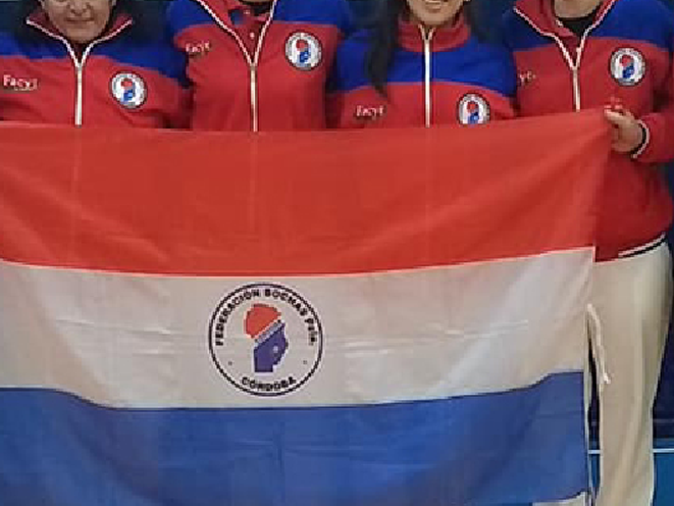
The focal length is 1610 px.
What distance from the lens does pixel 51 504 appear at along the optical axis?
3.79 metres

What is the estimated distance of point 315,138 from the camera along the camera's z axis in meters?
3.65

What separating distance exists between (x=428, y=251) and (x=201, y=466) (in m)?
0.73

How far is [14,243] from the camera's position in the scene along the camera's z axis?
369 centimetres

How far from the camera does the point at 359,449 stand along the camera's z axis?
3.74 m

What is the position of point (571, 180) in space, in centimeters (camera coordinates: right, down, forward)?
(53, -16, 362)

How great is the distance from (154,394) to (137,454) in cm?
15

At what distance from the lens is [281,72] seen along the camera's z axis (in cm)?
370

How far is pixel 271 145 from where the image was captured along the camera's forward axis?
3.66m

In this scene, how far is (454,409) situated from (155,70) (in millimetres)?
1051

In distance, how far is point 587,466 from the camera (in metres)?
3.78

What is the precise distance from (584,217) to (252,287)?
0.77 metres

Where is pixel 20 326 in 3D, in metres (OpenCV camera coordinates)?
(-0.73, 0.17, 3.72)

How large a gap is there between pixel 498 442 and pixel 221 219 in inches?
32.6

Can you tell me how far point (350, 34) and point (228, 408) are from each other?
91cm

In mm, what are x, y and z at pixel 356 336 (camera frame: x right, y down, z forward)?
(45, 193, 3735)

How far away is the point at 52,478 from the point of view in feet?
12.4

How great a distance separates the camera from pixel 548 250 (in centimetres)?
367
